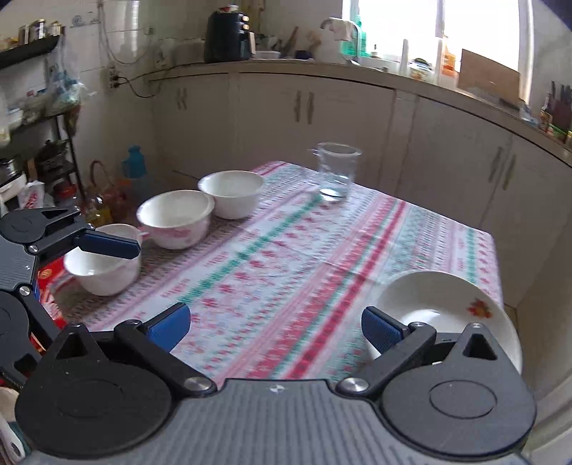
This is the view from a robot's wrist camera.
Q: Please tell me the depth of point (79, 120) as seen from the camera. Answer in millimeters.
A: 1135mm
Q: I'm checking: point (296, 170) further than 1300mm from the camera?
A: No
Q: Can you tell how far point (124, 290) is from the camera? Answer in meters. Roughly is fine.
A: 0.29m
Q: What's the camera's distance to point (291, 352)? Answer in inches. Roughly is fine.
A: 10in
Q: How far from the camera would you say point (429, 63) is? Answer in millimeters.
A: 926mm
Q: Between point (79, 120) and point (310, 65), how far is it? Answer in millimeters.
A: 1354mm
